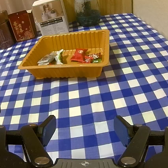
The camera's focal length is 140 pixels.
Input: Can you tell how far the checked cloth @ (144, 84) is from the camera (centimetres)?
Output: Around 37.5 centimeters
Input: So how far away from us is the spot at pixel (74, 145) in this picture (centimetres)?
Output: Around 28.4 centimeters
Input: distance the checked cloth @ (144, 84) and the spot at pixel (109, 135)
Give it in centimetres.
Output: Around 17.4 centimeters
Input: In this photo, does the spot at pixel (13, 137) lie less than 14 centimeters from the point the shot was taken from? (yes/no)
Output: Yes
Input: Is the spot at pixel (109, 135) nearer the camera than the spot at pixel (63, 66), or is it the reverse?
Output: The spot at pixel (109, 135)
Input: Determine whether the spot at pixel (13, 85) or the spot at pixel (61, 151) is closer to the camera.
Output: The spot at pixel (61, 151)
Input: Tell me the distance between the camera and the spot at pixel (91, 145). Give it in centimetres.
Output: Around 28.0 centimeters
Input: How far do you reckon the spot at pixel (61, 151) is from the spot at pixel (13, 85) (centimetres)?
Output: Around 30.1 centimeters
